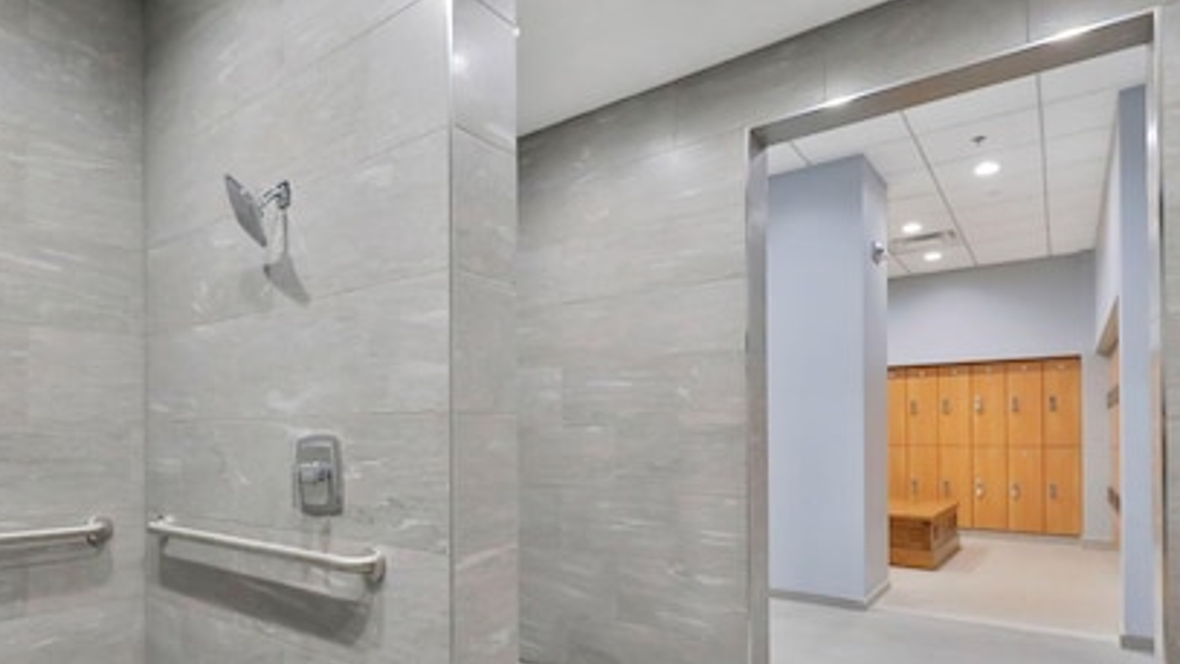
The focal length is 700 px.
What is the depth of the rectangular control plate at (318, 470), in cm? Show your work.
Edge pixels: (317, 433), (319, 517)
Physical size ≈ 21.9 cm
Size in the image = sqrt((319 - 317)^2 + (517 - 433)^2) = 84 px
Distance from the camera = focal length * physical size / size in the image = 700 * 21.9 / 84 = 182.5 cm
